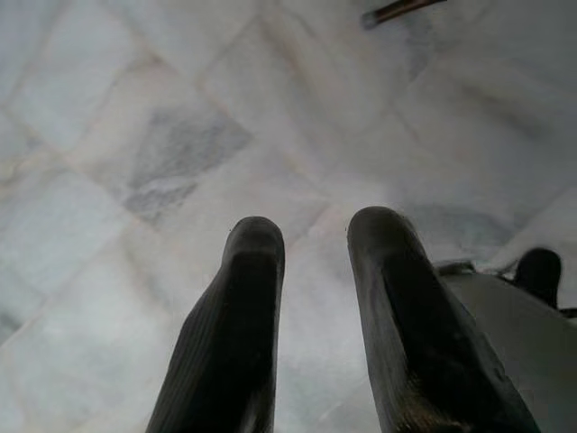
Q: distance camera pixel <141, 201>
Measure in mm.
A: Maybe 681 mm.
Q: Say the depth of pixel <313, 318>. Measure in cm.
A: Roughly 67.8 cm from the viewpoint.
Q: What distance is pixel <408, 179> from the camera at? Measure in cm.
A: The camera is 65.9 cm from pixel <408, 179>.
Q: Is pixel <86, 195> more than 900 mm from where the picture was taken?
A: no
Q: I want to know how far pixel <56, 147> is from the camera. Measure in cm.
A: Pixel <56, 147> sits about 68.4 cm away.
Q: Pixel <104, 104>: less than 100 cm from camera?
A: yes
